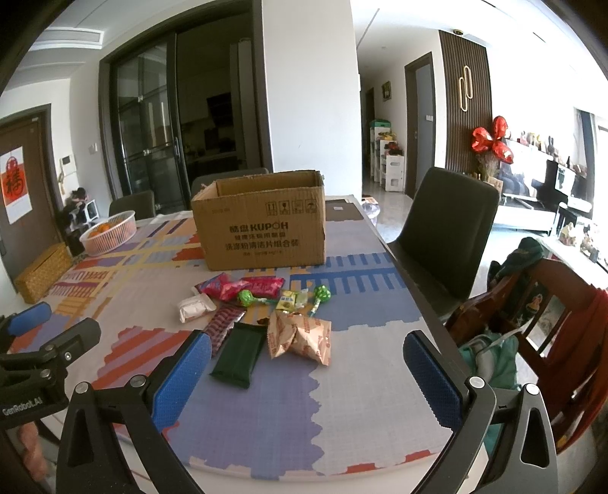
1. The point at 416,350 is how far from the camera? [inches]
3.6 inches
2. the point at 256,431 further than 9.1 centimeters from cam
Yes
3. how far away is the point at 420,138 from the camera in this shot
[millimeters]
2890 millimeters
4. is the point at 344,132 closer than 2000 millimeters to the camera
Yes
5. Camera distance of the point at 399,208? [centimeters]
283.6 centimeters
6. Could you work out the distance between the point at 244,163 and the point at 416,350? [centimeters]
186.5 centimeters
